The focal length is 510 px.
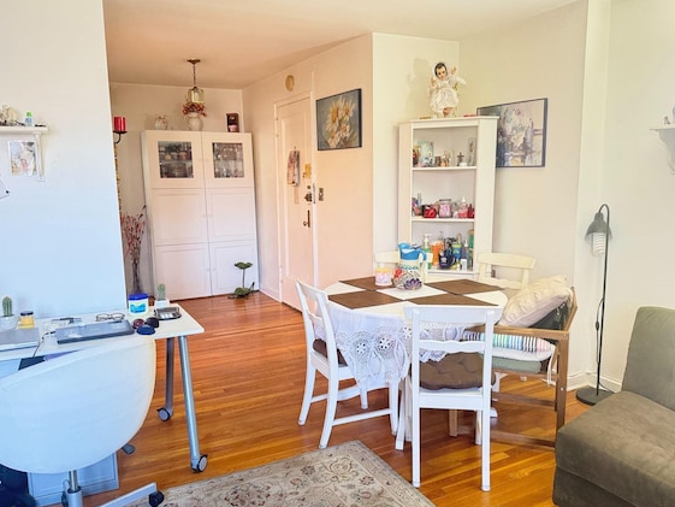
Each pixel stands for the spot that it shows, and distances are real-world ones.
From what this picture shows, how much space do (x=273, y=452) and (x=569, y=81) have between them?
284 cm

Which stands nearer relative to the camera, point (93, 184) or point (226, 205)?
point (93, 184)

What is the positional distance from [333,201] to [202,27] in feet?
5.65

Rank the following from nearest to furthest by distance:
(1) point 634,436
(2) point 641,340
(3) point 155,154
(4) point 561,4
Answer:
(1) point 634,436, (2) point 641,340, (4) point 561,4, (3) point 155,154

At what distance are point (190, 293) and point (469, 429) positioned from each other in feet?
13.4

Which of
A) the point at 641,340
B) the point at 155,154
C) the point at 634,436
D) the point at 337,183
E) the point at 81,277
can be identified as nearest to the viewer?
the point at 634,436

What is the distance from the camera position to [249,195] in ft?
20.4

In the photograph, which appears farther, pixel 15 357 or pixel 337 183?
pixel 337 183

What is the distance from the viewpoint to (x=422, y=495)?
7.51 ft

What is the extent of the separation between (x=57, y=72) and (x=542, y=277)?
3.16 metres

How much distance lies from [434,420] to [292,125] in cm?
332

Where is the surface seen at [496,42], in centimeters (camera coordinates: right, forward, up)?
(117, 378, 155)

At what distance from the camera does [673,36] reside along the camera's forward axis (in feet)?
9.40

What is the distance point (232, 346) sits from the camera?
4391mm

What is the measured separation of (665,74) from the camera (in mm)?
2915

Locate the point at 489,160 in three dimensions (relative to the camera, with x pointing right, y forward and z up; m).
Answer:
(1.09, 3.68, 0.66)

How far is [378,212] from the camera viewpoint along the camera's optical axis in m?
3.99

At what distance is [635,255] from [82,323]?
3.16m

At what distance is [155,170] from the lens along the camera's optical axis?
5.67 m

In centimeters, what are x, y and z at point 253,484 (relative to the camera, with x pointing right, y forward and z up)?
(-39, 239, -108)

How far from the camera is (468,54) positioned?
404cm

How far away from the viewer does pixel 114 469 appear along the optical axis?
240 cm

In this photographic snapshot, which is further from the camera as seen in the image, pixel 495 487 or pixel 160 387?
pixel 160 387
